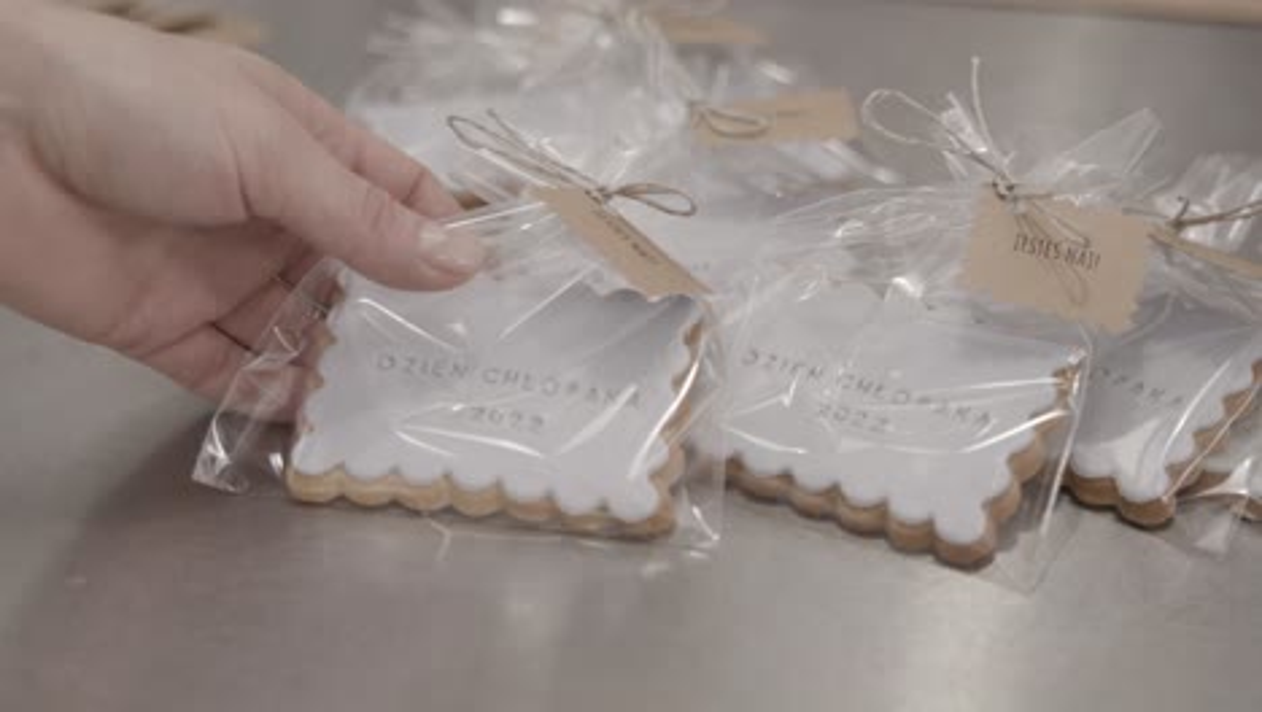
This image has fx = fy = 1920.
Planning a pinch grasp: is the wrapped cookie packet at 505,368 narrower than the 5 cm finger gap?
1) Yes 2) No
2

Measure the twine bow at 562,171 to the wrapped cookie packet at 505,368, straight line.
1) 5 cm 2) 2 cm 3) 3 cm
1

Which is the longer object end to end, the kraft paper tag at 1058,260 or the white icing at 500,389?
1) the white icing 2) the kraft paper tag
1

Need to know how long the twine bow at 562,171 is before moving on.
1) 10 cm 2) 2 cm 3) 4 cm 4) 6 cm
4

